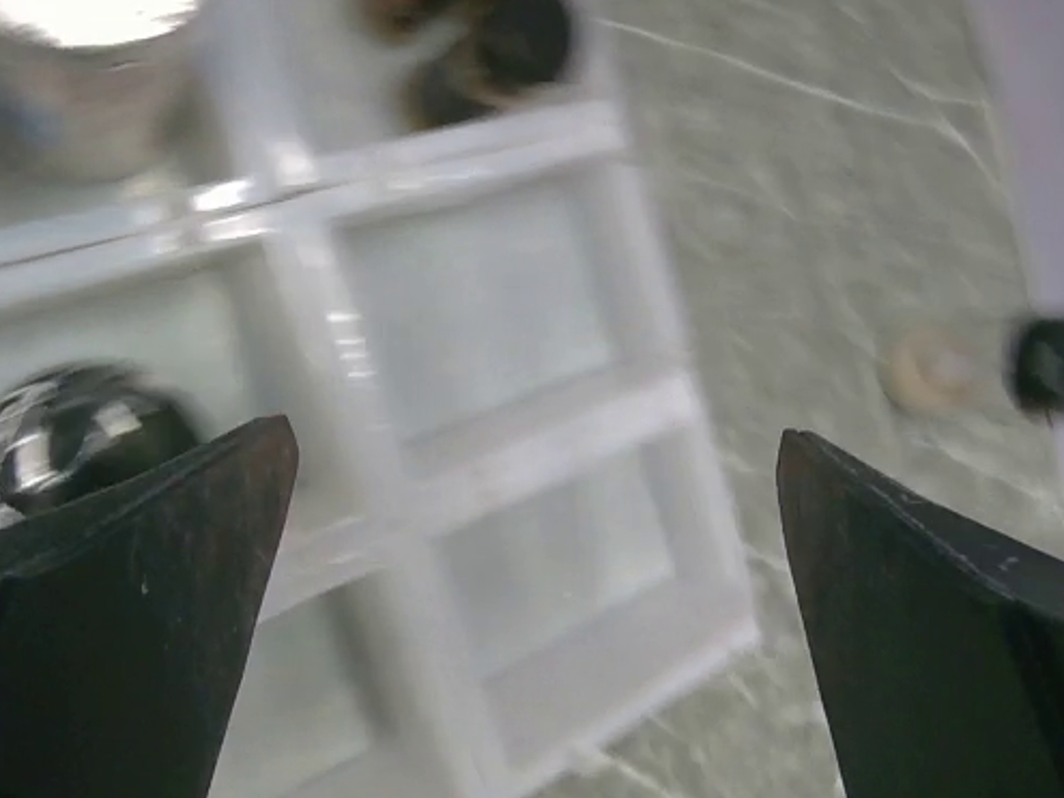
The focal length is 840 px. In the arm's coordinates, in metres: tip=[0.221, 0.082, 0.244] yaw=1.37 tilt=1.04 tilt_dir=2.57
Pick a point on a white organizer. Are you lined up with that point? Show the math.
White organizer: at (508, 575)
Going straight down, the gripper lands at: (304, 413)
Gap right in the picture ≈ 0.112 m
Gap up in the picture ≈ -0.079 m
Picture right, in the arm's axes = (cos(yaw), sin(yaw)) = (cos(1.37), sin(1.37)) = (0.199, 0.980)
Picture up, in the arm's axes = (-sin(yaw), cos(yaw)) = (-0.980, 0.199)
Move = gap right × picture right + gap up × picture up = 0.112 × (0.199, 0.980) + (-0.079) × (-0.980, 0.199) = (0.100, 0.094) m
Goal = tip + move = (0.221, 0.082) + (0.100, 0.094) = (0.321, 0.176) m
Length of the move = √(0.100² + 0.094²) = 0.137 m
Lined up (within 0.02 m)? 0.137 ≥ 0.02, so no
